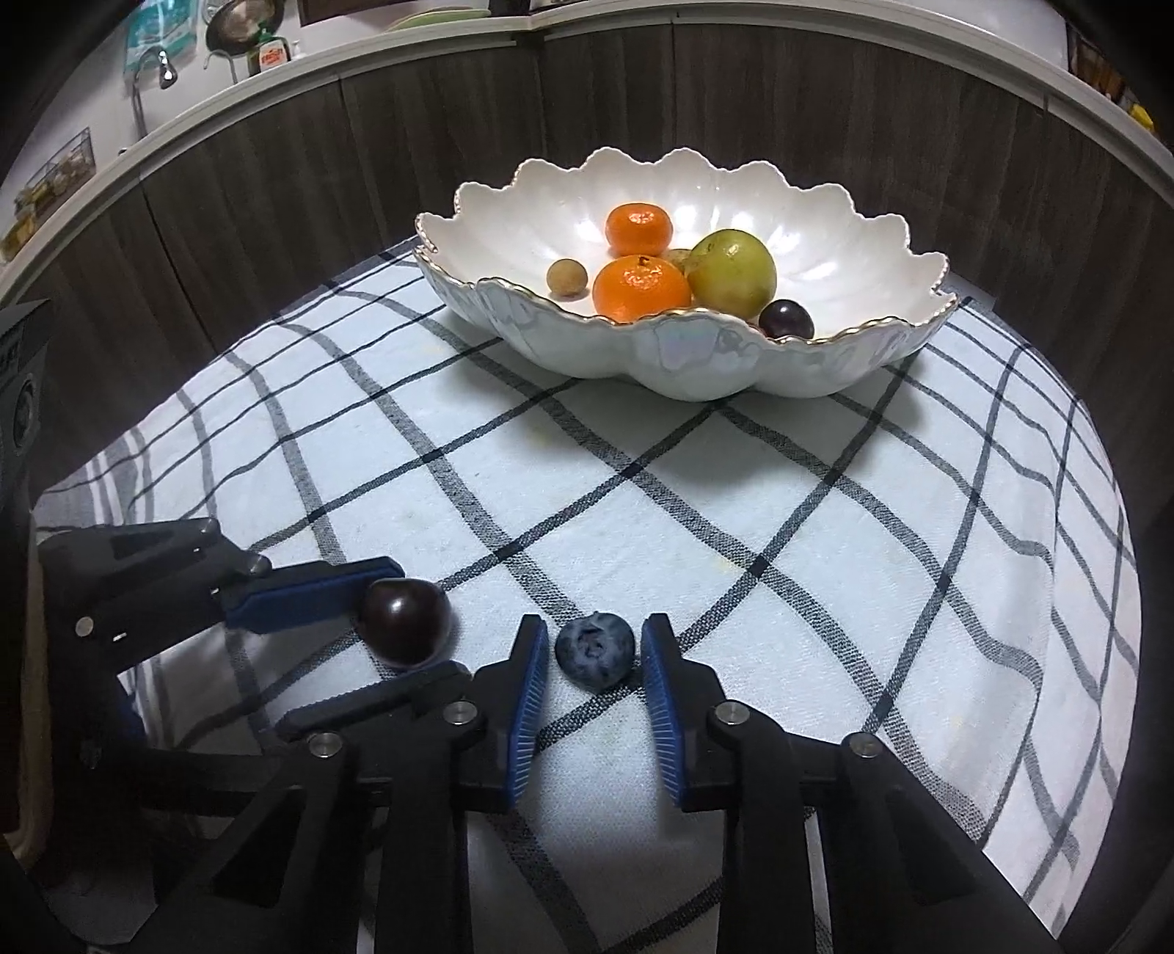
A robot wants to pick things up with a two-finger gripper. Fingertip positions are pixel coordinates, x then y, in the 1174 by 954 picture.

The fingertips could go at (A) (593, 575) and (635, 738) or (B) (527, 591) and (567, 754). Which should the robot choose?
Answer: A

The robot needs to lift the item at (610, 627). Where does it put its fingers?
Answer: [[522, 672], [674, 636]]

